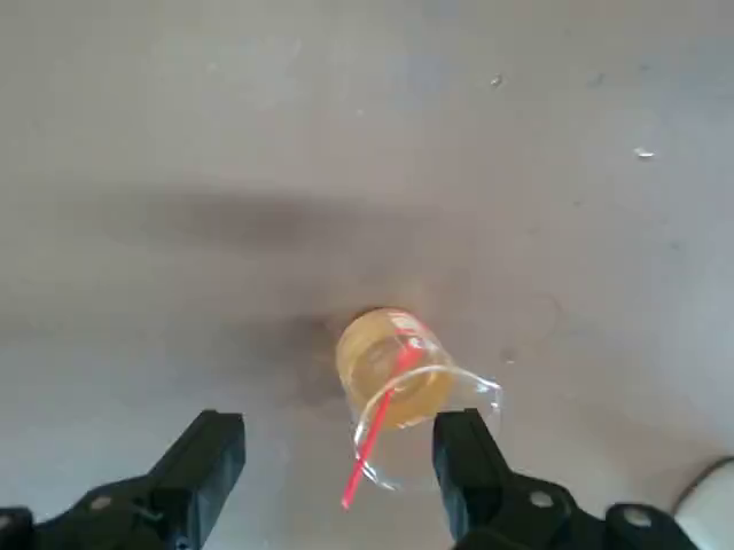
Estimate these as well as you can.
pixel 684,392 camera depth ... 0.39 m
depth margin pixel 334,531 over the orange solution located at 390,364 ... 0.12 m
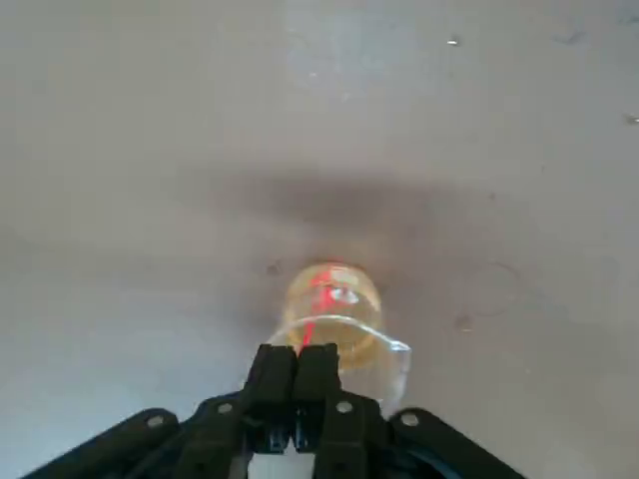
the solution located at 361,301 camera depth ... 0.23 m
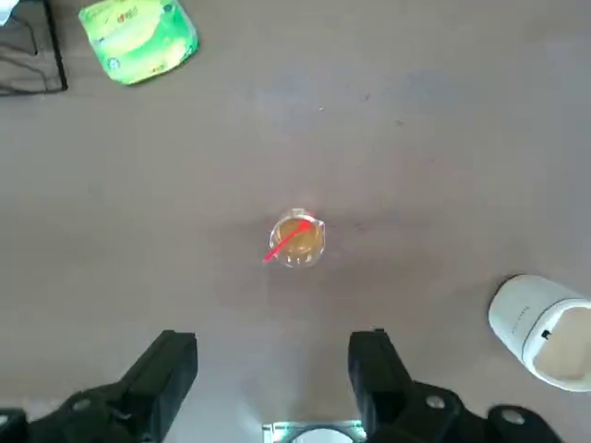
pixel 275,319 camera depth ... 0.64 m
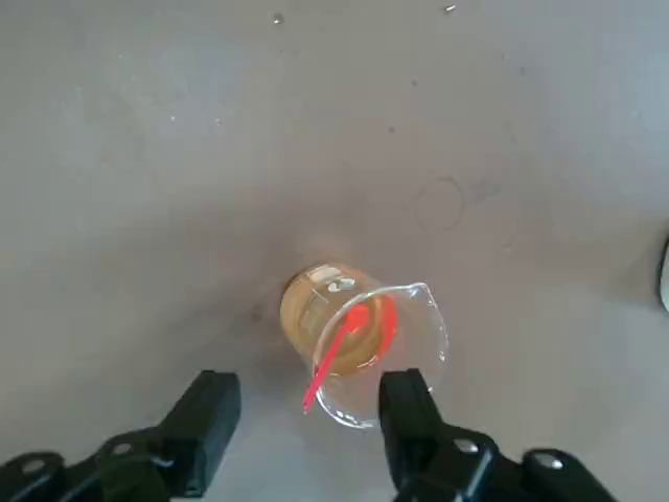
the cup located at 361,339 camera depth ... 0.28 m
